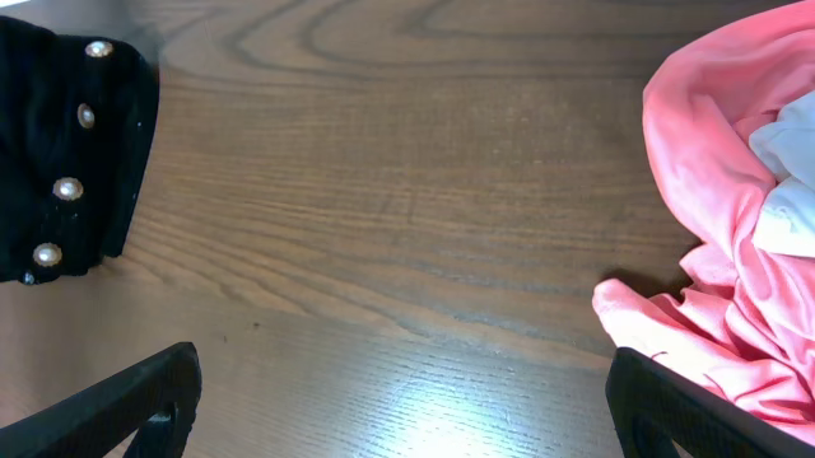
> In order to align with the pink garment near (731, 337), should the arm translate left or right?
Right for the pink garment near (731, 337).
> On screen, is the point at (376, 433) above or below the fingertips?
In the frame, the point at (376, 433) is below the fingertips.
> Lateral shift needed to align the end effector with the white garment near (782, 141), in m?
For the white garment near (782, 141): 0.185 metres to the right.
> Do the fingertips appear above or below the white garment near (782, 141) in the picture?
In the picture, the fingertips are below the white garment near (782, 141).
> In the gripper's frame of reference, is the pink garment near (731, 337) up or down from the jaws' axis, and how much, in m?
For the arm to point straight at the pink garment near (731, 337), its up/down shift in the end effector's frame is 0.069 metres down.
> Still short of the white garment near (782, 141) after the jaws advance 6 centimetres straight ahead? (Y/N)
Y
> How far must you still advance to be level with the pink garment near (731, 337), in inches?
The pink garment near (731, 337): 3.9 inches.
